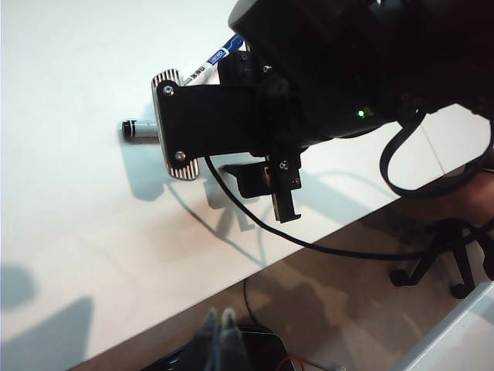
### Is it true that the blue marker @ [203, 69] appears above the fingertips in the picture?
Yes.

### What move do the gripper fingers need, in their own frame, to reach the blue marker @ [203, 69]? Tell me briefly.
The move is 4.8 cm to the left, 0.6 cm up and 32.5 cm forward.

